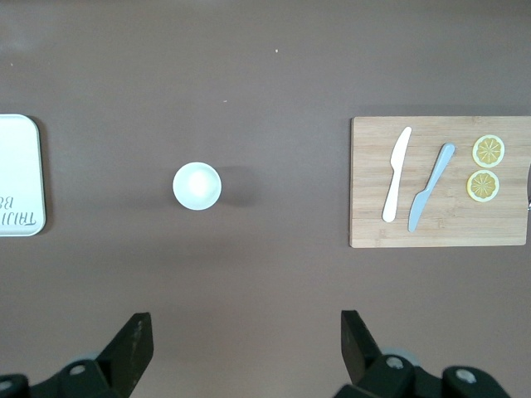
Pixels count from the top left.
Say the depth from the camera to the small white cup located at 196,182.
508 millimeters from the camera.
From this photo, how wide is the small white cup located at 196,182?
Around 75 millimeters across.
